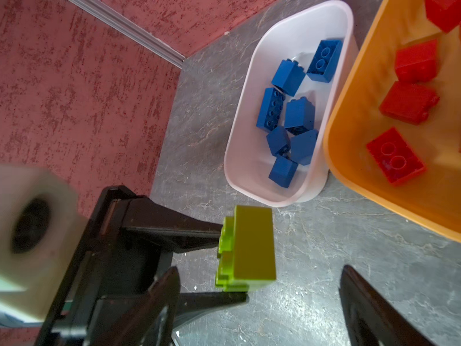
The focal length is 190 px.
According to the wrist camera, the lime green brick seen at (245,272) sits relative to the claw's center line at one centimetre up.
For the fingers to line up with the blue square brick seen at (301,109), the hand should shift seven centimetres right.
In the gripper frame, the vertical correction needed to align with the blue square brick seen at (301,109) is three centimetres up.
